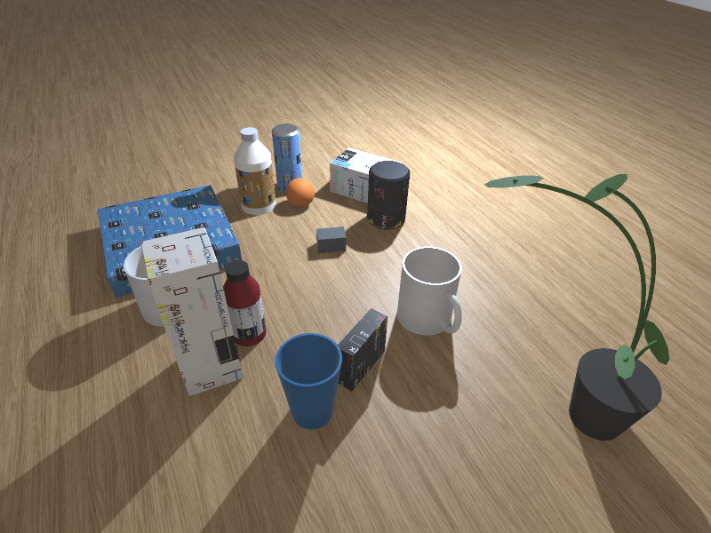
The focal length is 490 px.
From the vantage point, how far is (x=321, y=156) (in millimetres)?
1129

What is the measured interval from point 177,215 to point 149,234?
0.216ft

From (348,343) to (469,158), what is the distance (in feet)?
2.258

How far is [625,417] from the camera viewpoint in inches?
21.31

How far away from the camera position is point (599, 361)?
58.5 centimetres

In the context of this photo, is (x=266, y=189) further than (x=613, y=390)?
Yes

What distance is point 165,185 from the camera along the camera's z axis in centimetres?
102.3

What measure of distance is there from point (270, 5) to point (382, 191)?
1741 mm

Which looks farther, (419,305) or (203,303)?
(419,305)

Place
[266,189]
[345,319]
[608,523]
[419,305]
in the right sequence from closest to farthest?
[608,523]
[419,305]
[345,319]
[266,189]

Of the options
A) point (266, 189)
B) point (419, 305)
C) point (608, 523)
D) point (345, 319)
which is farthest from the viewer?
point (266, 189)

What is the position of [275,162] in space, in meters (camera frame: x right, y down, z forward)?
(-0.158, -0.208, 0.964)

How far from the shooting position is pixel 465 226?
931 mm

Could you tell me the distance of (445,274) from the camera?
2.398ft

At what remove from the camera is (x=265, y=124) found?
1253 mm

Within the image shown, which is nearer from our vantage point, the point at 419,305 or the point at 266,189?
the point at 419,305

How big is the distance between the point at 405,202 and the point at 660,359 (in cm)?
48.8

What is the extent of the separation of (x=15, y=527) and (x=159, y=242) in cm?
33.2

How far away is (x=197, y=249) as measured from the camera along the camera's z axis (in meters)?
0.536

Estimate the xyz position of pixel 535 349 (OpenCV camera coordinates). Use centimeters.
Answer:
(26.1, 12.0, 70.3)

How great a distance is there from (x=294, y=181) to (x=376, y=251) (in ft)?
0.719

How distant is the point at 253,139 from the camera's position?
86.6 cm

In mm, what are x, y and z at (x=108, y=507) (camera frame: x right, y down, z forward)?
(-267, 261, 525)
